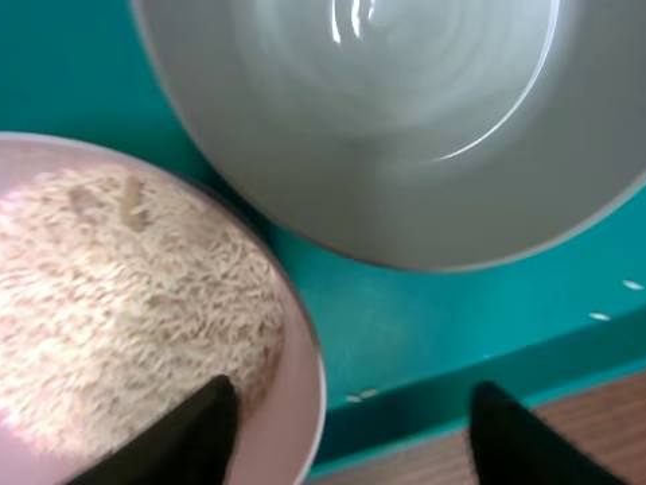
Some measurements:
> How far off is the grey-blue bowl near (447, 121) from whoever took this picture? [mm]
138 mm.
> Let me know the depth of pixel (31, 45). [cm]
13.2 cm.
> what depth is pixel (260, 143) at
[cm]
11.3 cm.
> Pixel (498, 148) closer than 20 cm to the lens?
Yes.
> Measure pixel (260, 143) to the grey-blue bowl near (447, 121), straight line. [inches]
2.5 in.
